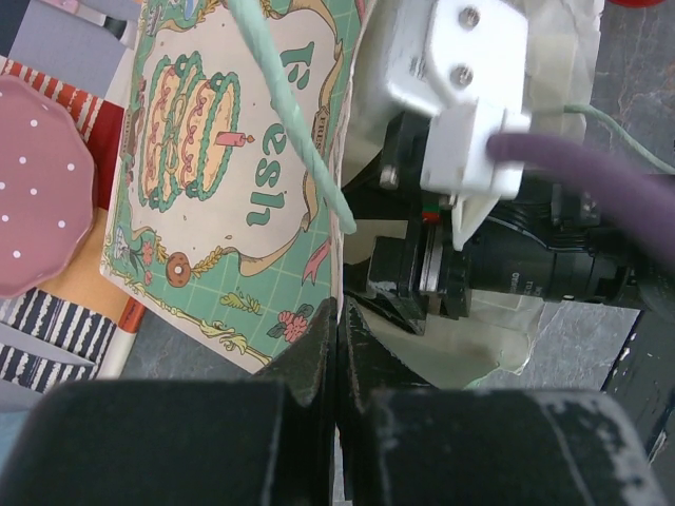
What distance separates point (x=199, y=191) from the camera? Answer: About 0.213 meters from the camera.
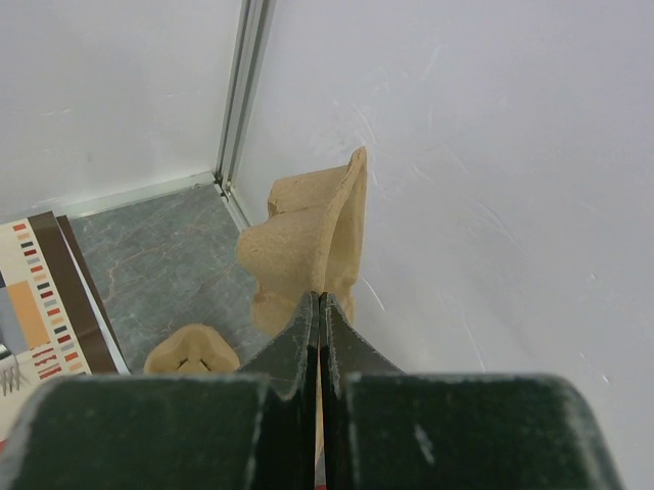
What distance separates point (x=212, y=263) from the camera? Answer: About 0.641 meters from the camera.
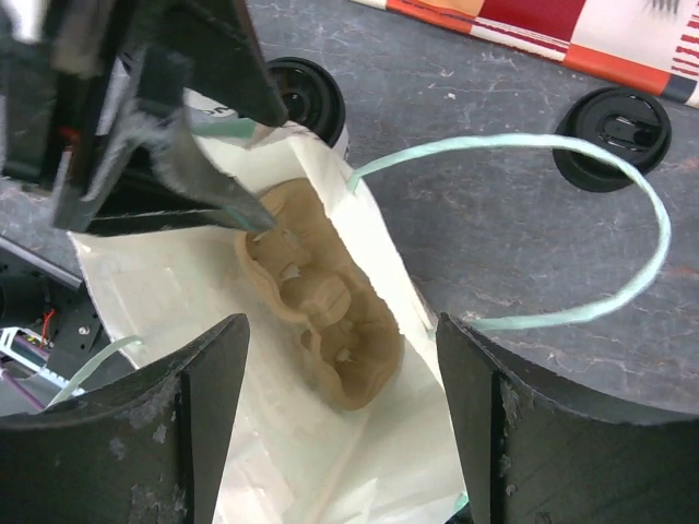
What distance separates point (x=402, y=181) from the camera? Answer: About 0.444 meters from the camera.
